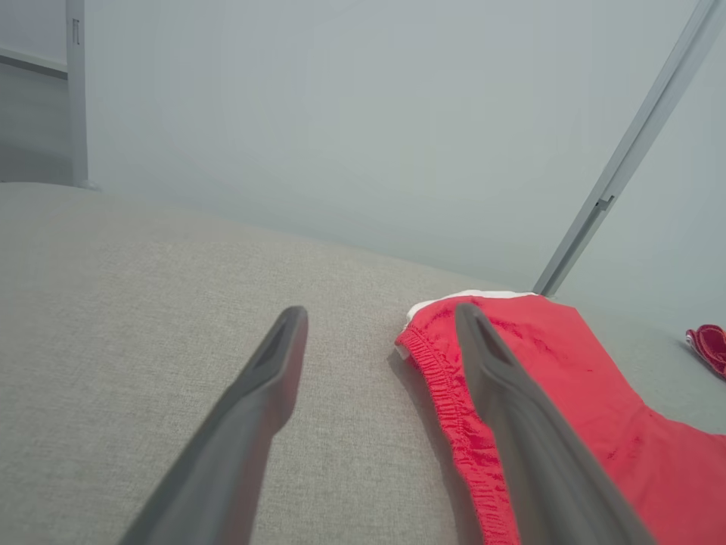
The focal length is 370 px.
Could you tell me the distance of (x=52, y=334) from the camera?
233mm

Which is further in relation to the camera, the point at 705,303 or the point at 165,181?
the point at 705,303

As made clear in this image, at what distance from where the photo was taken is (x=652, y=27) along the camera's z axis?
0.59m

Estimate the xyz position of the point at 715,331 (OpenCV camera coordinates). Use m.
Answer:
(0.510, 0.084, 0.489)

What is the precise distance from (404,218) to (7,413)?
652 millimetres

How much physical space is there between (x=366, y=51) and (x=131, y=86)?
0.38 meters

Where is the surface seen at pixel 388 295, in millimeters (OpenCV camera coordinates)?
(26, 24, 383)

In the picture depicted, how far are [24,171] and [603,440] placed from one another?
1.79m

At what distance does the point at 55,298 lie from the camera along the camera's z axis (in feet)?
0.85

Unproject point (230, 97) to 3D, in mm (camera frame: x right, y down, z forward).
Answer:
(-218, -288, 633)

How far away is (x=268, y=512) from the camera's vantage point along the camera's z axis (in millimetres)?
176

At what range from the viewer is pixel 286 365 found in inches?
3.35

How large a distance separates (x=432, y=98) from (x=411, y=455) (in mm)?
599

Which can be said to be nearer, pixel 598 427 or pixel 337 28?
pixel 598 427

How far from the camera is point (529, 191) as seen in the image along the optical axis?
73.8cm

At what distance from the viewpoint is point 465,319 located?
0.10 metres

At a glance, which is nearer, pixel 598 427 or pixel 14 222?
pixel 598 427

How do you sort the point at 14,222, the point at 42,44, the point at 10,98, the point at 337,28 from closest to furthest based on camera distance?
the point at 14,222, the point at 337,28, the point at 10,98, the point at 42,44

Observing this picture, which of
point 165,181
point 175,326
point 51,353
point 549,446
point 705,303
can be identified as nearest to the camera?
point 549,446

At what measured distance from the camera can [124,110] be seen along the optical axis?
2.095 ft

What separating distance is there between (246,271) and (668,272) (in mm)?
982

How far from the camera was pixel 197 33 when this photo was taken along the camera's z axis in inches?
23.07

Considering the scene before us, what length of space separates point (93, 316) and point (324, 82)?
51.9cm
